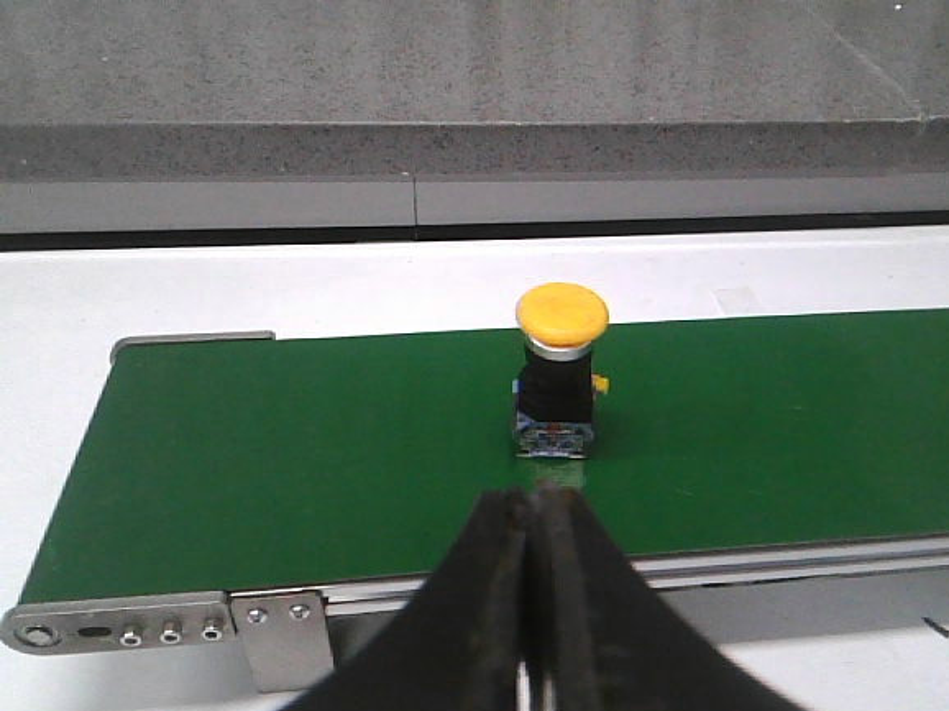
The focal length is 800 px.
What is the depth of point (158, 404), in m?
0.374
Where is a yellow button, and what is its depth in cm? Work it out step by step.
Pixel: (560, 312)
Edges: (518, 315), (608, 315)
Size in the image = 608 - 518 = 90 px
Real size ≈ 3.5 cm
Depth = focal length × real size / size in the image = 800 × 3.5 / 90 = 31.1 cm
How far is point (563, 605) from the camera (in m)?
0.082
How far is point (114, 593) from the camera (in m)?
0.298
